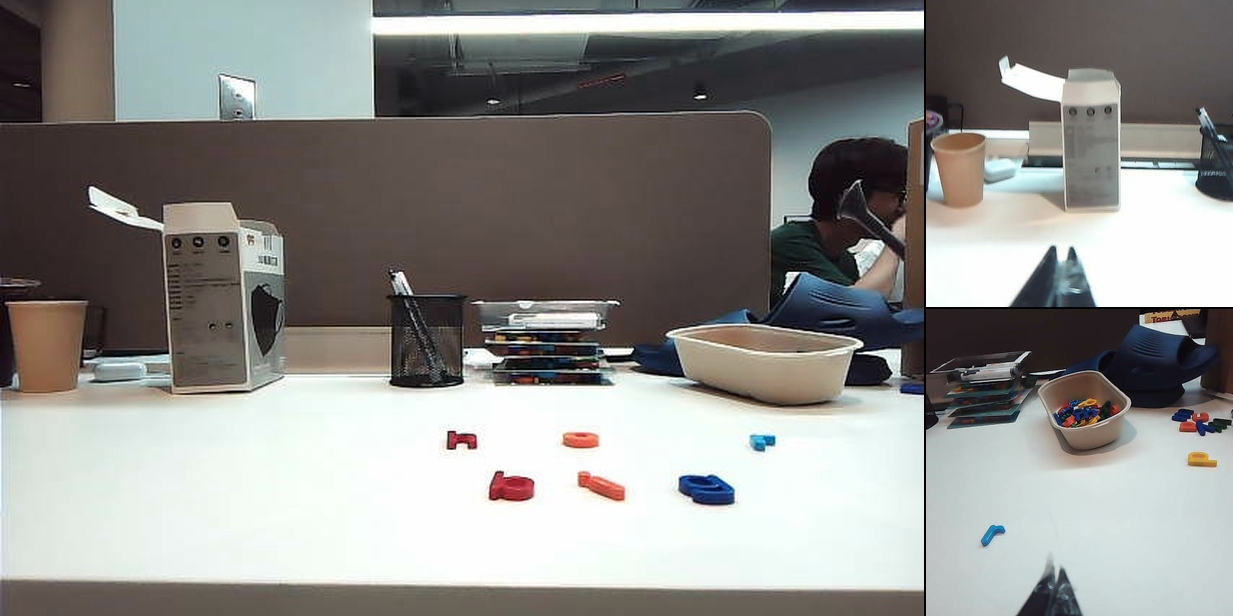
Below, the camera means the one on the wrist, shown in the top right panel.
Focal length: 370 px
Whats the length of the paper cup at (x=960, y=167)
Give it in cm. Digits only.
10.6
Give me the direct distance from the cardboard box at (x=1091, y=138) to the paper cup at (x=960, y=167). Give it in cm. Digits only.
18.4
